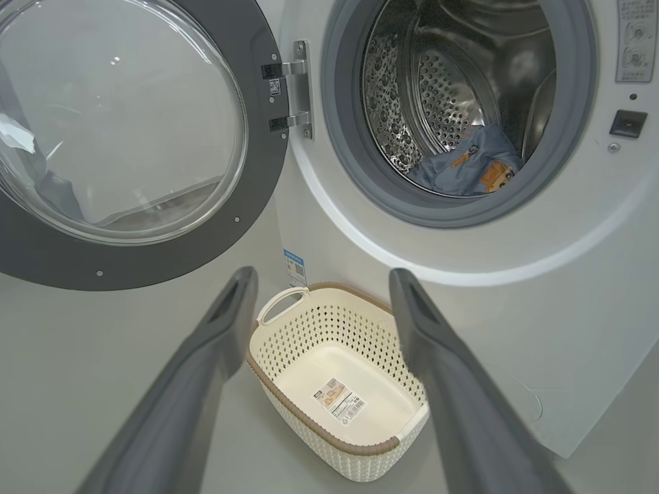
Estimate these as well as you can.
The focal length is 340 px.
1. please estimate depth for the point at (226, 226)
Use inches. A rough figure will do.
18 in
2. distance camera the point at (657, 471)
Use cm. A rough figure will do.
45 cm
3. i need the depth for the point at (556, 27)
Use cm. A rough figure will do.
26 cm
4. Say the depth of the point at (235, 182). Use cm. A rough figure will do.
45 cm
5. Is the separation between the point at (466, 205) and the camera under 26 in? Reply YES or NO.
YES
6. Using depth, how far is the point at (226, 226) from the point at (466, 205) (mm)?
309 mm
